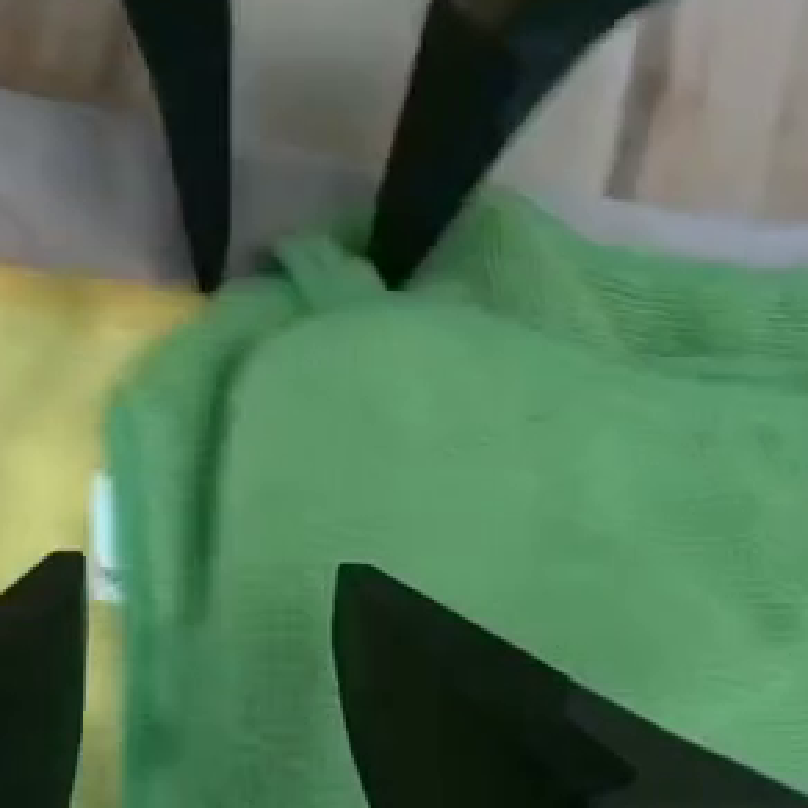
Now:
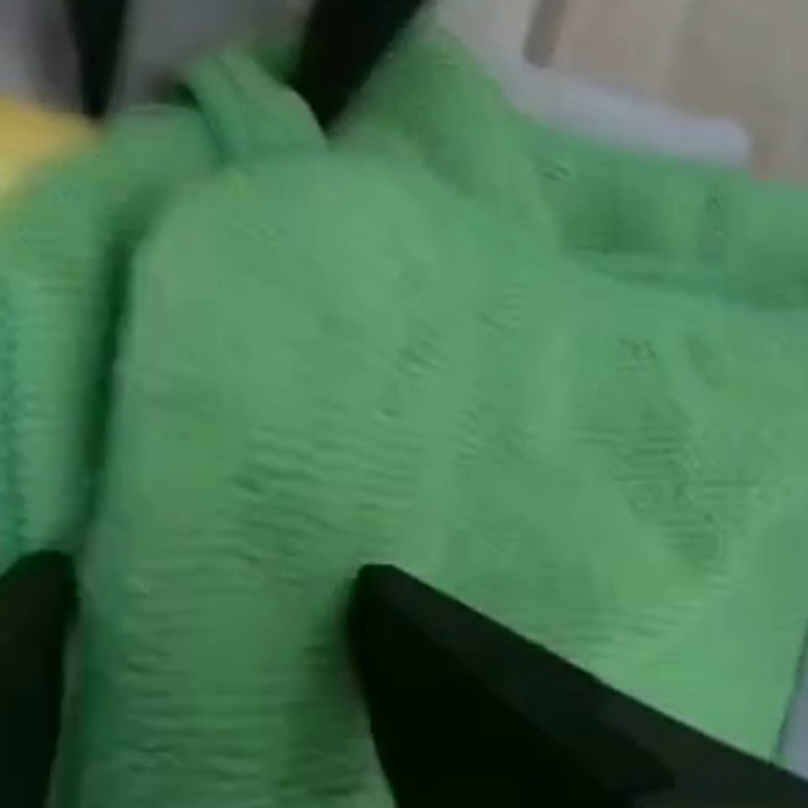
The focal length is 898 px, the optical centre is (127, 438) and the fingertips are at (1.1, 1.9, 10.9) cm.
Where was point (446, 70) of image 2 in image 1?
[516, 226]
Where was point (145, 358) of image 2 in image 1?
[235, 472]
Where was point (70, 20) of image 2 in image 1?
[184, 226]
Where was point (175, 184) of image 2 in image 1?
[260, 336]
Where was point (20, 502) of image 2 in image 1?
[147, 587]
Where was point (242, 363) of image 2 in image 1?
[313, 470]
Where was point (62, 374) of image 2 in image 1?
[175, 488]
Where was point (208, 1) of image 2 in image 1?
[303, 190]
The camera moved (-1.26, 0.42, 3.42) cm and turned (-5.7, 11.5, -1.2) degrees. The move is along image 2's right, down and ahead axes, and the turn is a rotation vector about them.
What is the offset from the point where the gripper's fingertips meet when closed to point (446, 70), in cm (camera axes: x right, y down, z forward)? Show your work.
In image 1: (516, 226)
Lens distortion: small
With the camera's turn undone = (516, 226) rotated by (5.7, -11.5, 1.2) degrees = (329, 152)
Disparity in x = 329 - 446 = -117 px
Pixels from centre = 329 - 127 = 202 px
Depth = (focal length * move right - pixels from centre * move ahead) / disparity = (898 * (-1.26) - 202 * 3.42) / (-117) = (-1131.48 - 690.84) / (-117) = -1822.32 / (-117) = 15.6 cm
Right of the camera = (x - centre x) * depth / focal length = (446 - 127) * 15.6 / 898 = 5.5 cm
Down from the camera = (y - centre y) * depth / focal length = (70 - 438) * 15.6 / 898 = -6.4 cm
From the fingertips = (right, down, depth) - fingertips = (5.5, -6.4, 15.6) - (1.1, 1.9, 10.9) = (4.4, -8.3, 4.7) cm
Between the fingers? no
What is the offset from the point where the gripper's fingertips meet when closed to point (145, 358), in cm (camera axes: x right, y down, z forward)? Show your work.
In image 1: (235, 472)
Lens distortion: small
With the camera's turn undone = (235, 472) rotated by (5.7, -11.5, 1.2) degrees = (54, 383)
Disparity in x = 54 - 145 = -91 px
Pixels from centre = 54 - 127 = -73 px
Depth = (focal length * move right - pixels from centre * move ahead) / disparity = (898 * (-1.26) - (-73) * 3.42) / (-91) = (-1131.48 - (-249.66)) / (-91) = -881.82 / (-91) = 9.7 cm
Right of the camera = (x - centre x) * depth / focal length = (145 - 127) * 9.7 / 898 = 0.2 cm
Down from the camera = (y - centre y) * depth / focal length = (358 - 438) * 9.7 / 898 = -0.9 cm
From the fingertips = (right, down, depth) - fingertips = (0.2, -0.9, 9.7) - (1.1, 1.9, 10.9) = (-0.9, -2.8, -1.2) cm
Between the fingers? no
